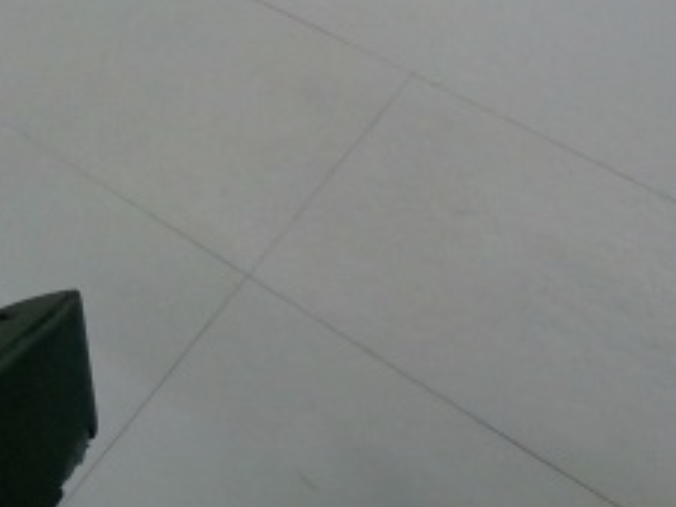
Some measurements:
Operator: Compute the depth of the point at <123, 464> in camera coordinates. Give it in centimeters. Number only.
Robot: 16.8
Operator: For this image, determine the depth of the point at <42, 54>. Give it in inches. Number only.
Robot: 9.3
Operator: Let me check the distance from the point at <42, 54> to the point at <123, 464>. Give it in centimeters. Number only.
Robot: 15.2
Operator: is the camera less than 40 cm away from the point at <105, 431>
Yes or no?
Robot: yes
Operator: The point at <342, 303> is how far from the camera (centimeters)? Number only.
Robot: 18.7
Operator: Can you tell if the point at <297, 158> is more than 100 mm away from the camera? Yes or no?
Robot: yes
